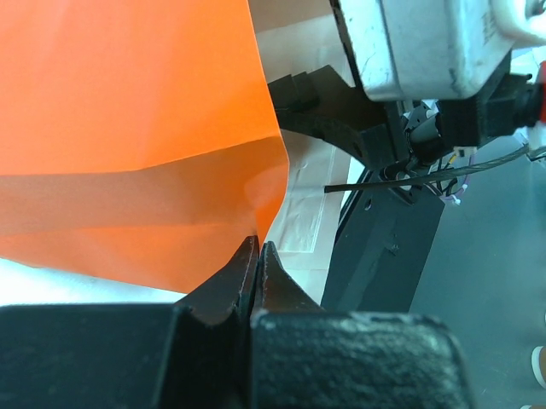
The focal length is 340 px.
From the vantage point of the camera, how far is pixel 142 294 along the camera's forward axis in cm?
29.0

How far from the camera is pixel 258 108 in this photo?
0.129 meters

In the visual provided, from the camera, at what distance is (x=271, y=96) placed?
7.67 inches

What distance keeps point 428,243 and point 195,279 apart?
1.347ft

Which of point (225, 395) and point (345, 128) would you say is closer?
point (225, 395)

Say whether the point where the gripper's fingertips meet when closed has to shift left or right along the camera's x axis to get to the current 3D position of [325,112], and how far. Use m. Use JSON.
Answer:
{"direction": "right", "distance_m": 0.031}

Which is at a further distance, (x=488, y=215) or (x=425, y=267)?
(x=488, y=215)

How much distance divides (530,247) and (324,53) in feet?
1.981

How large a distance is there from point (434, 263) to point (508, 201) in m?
0.265

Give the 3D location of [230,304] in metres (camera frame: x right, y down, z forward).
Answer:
(-0.009, 0.022, 0.077)

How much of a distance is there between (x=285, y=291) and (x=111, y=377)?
60mm

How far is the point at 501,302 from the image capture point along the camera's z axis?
1.701 ft

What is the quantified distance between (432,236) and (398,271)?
95mm

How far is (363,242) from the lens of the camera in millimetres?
433

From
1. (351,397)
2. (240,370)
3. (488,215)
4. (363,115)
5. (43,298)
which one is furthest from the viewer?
(488,215)

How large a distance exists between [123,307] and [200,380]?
21 millimetres

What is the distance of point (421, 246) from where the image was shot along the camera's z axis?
0.479 metres

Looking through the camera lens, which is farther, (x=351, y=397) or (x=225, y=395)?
(x=225, y=395)

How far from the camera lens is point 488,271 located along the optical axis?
528 millimetres

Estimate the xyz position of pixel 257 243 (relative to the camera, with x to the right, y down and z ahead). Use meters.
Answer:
(-0.006, 0.014, 0.135)

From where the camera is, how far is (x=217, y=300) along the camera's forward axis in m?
0.080

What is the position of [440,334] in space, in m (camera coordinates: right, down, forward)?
(0.016, 0.012, 0.032)

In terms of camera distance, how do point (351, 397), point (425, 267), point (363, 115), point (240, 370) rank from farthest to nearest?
point (425, 267), point (363, 115), point (240, 370), point (351, 397)

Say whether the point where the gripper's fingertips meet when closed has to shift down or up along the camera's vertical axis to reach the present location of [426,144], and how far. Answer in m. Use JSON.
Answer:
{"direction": "up", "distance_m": 0.112}

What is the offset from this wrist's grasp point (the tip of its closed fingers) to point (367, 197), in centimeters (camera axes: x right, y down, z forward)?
(13.7, -3.2, 31.2)

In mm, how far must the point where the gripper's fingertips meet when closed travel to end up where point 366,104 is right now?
80

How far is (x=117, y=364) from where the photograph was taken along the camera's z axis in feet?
0.098
